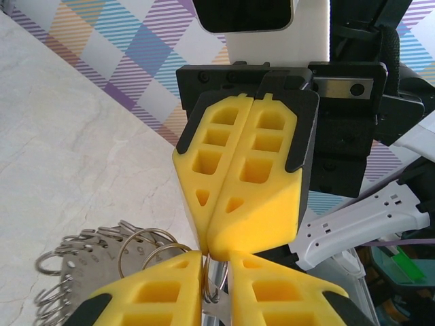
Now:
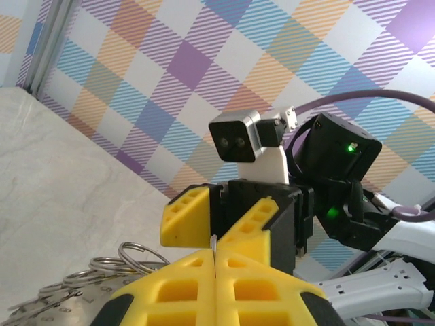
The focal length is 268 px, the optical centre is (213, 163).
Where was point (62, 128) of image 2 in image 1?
[40, 52]
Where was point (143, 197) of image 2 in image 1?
[137, 137]
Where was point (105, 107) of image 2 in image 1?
[90, 30]
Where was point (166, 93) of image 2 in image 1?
[163, 17]
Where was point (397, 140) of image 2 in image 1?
hidden
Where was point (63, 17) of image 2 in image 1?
out of view
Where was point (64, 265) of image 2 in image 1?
[59, 208]
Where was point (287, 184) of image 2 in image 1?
moved
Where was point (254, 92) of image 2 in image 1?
hidden
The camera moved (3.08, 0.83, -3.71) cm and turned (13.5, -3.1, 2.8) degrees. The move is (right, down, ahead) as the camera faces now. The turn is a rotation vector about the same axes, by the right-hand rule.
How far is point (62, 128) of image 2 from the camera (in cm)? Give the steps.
Same point in image 1: (40, 52)
Lens distortion: small
With the camera's turn undone = (40, 52) rotated by (-13.5, 3.1, -2.8) degrees = (66, 130)
Shift in x = 66 - 62 = 4 px, too small to triangulate
Depth by eye ≈ 66.1 cm
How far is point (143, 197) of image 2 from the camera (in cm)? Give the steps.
Same point in image 1: (137, 137)
Lens distortion: small
With the camera's turn undone = (137, 137) rotated by (-13.5, 3.1, -2.8) degrees = (152, 204)
Shift in x = 152 - 143 = 9 px, too small to triangulate
Depth by eye ≈ 64.4 cm
